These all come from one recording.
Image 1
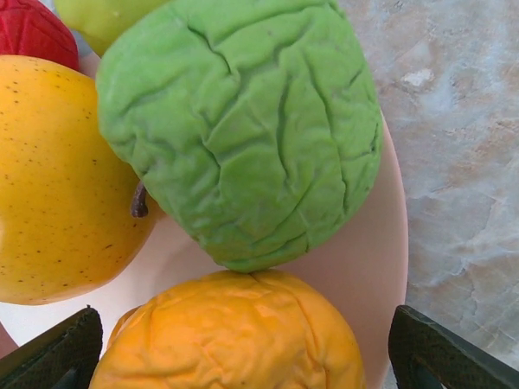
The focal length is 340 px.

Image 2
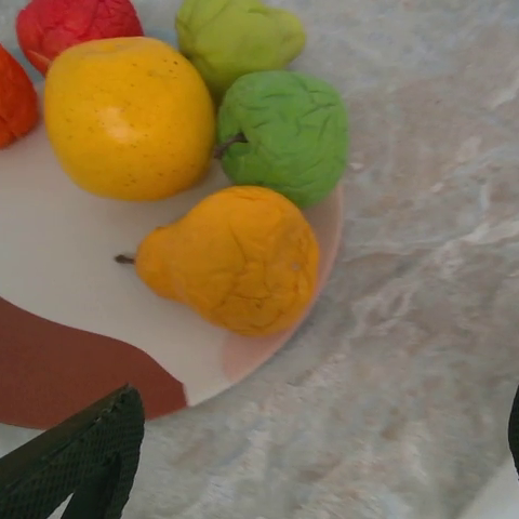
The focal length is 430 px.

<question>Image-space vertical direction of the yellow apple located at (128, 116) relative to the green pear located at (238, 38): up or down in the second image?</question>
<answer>down</answer>
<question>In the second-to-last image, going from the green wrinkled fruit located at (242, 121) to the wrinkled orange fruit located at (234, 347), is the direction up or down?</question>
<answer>down</answer>
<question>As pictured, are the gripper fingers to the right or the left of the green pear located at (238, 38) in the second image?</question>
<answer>right</answer>
